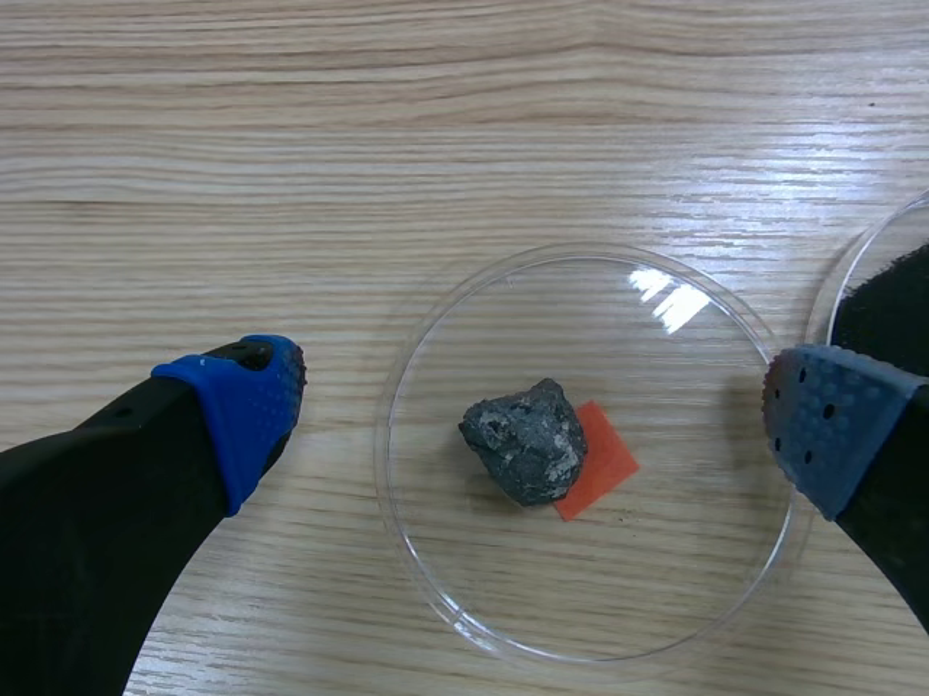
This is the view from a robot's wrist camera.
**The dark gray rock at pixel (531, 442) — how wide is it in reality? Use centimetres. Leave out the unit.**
2.1

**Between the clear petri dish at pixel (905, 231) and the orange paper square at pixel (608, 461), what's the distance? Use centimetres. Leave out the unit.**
8.4

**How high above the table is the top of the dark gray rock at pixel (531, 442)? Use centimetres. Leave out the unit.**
1.8

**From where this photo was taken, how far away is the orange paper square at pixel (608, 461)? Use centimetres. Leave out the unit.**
12.8

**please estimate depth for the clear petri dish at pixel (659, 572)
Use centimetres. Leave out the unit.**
12.6

